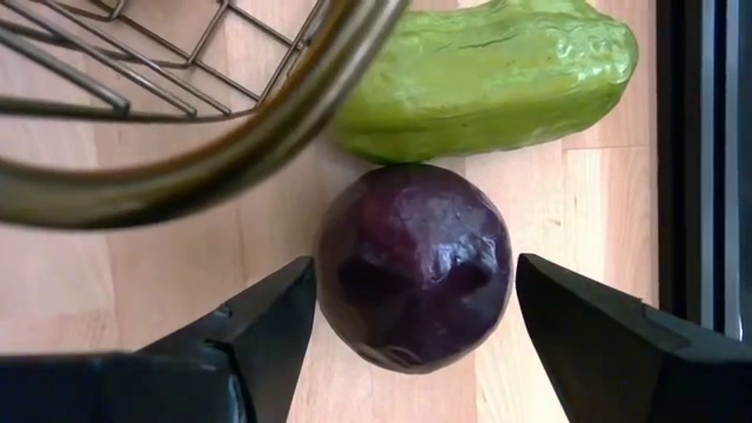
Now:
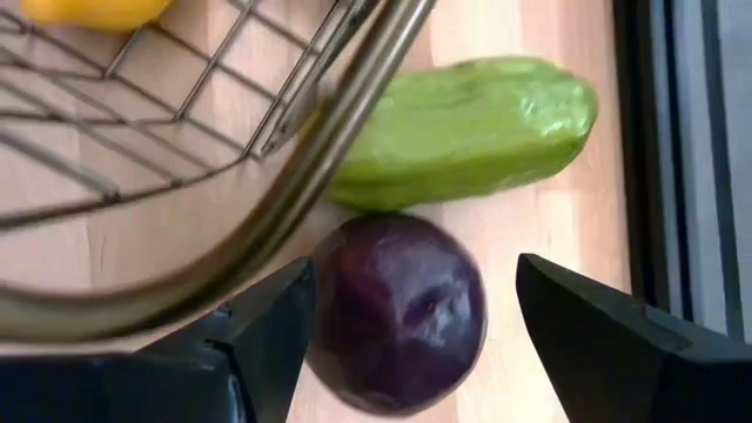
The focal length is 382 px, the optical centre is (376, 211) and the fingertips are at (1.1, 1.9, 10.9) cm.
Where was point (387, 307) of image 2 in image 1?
[410, 258]
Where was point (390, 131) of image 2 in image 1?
[414, 72]
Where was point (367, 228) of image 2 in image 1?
[389, 177]
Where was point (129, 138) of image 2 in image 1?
[140, 70]
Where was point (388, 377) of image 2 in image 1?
[410, 331]
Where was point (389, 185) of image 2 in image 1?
[411, 132]
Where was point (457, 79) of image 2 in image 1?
[488, 17]
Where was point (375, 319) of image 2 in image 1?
[397, 270]
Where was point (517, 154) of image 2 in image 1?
[551, 101]
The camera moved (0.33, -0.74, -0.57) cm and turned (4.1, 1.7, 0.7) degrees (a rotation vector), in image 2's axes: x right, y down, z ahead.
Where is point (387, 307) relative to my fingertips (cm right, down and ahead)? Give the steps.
In image 1: (410, 258)
Lens distortion: small
Without the rotation = (410, 258) rotated by (-4.1, -1.7, -0.7) degrees = (400, 286)
Shift in y = 286 − 307 = -21 px
Pixels from centre = 286 − 211 = 75 px
Depth = (focal length × move down − pixels from centre × move ahead) / shift = (382 × (-0.74) − 75 × (-0.57)) / (-21) = (-282.68 − (-42.75)) / (-21) = -239.93 / (-21) = 11.4 cm
Right of the camera = (x − centre x) × depth / focal length = (387 − 376) × 11.4 / 382 = 0.3 cm
Down from the camera = (y − centre y) × depth / focal length = (307 − 211) × 11.4 / 382 = 2.9 cm
From the fingertips = (right, down, depth) − fingertips = (0.3, 2.9, 11.4) − (1.1, 1.9, 10.9) = (-0.8, 1.0, 0.5) cm
Between the fingers? maybe
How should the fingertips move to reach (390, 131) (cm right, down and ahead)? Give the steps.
In image 1: (414, 72)
Lens distortion: small
Without the rotation = (414, 72) rotated by (-4.1, -1.7, -0.7) degrees = (400, 102)
Shift in y = 102 − 131 = -29 px
Pixels from centre = 102 − 211 = -109 px
Depth = (focal length × move down − pixels from centre × move ahead) / shift = (382 × (-0.74) − (-109) × (-0.57)) / (-29) = (-282.68 − 62.13) / (-29) = -344.81 / (-29) = 11.9 cm
Right of the camera = (x − centre x) × depth / focal length = (390 − 376) × 11.9 / 382 = 0.4 cm
Down from the camera = (y − centre y) × depth / focal length = (131 − 211) × 11.9 / 382 = -2.5 cm
From the fingertips = (right, down, depth) − fingertips = (0.4, -2.5, 11.9) − (1.1, 1.9, 10.9) = (-0.7, -4.4, 1.0) cm
Between the fingers? no
